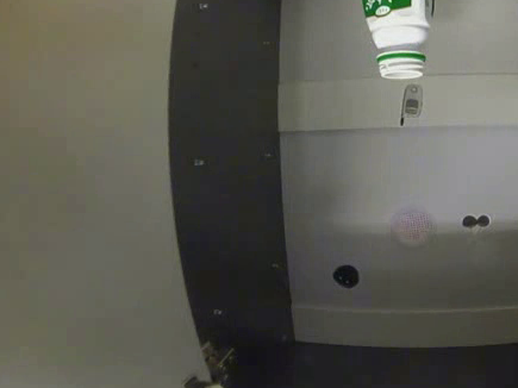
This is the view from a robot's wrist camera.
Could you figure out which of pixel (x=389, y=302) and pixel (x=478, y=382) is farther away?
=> Pixel (x=389, y=302).
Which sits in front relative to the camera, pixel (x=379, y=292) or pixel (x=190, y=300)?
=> Pixel (x=190, y=300).
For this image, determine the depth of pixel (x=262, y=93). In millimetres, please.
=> 481 millimetres.
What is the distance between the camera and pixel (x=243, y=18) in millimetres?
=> 407 millimetres.
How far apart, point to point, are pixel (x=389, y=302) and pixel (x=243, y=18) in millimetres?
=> 488 millimetres.
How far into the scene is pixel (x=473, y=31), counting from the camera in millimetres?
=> 397 millimetres.
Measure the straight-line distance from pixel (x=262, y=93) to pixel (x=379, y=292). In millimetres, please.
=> 363 millimetres.
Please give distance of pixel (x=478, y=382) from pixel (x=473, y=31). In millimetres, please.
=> 530 millimetres.
